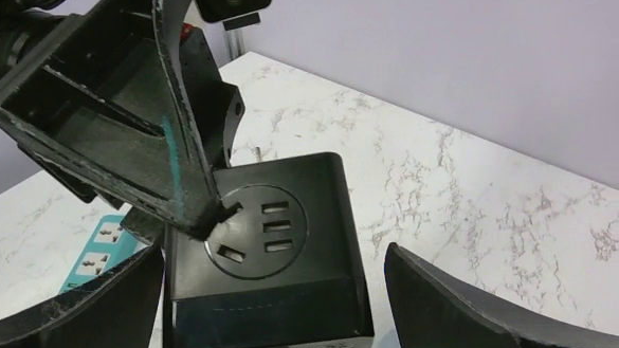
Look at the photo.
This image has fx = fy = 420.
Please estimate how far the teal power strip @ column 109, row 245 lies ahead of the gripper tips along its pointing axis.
Around 216 mm
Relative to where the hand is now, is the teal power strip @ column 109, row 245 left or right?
Left
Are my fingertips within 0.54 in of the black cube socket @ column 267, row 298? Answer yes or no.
No
